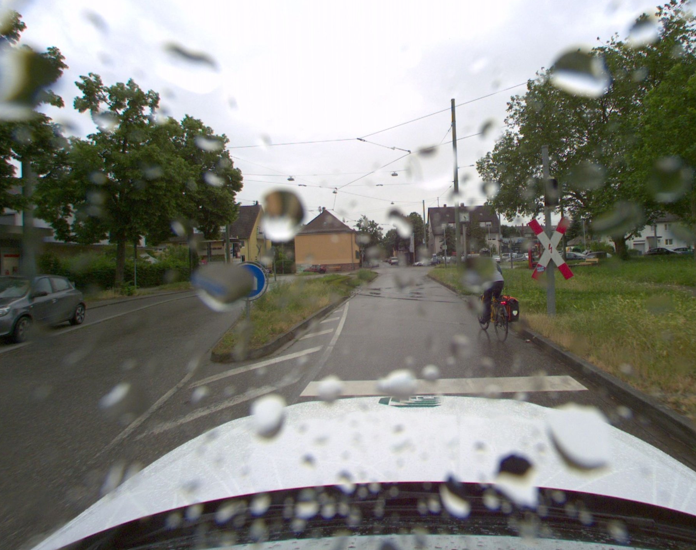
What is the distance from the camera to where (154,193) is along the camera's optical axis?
21078 mm

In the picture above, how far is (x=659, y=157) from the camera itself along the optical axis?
1601cm

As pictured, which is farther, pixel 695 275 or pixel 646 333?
pixel 695 275

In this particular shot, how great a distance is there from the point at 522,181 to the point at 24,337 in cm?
3230

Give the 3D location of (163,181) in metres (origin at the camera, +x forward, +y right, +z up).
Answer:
(21.31, -9.44, 4.94)

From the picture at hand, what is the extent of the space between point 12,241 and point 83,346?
62.0ft

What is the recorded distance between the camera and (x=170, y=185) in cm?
2169

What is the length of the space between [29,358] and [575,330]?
9934mm

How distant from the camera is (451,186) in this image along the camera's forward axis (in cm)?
2454

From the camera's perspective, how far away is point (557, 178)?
25.4 meters

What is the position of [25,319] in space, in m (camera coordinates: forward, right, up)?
(10.14, -7.38, -0.96)

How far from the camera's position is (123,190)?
2205cm

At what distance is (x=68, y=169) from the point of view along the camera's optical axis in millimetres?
21288

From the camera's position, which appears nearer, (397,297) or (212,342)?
(212,342)

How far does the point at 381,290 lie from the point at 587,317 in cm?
1333

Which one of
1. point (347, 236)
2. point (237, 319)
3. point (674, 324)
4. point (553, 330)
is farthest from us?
point (347, 236)

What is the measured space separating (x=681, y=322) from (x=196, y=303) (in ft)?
23.8

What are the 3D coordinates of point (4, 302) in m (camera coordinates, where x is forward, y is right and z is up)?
(9.88, -7.62, -0.57)

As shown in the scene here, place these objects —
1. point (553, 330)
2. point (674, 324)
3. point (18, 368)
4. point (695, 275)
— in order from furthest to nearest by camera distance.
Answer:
point (695, 275) → point (18, 368) → point (553, 330) → point (674, 324)

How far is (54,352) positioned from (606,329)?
1031cm

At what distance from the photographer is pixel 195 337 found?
22.0 feet

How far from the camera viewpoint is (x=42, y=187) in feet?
67.8

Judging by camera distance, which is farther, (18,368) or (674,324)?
(18,368)
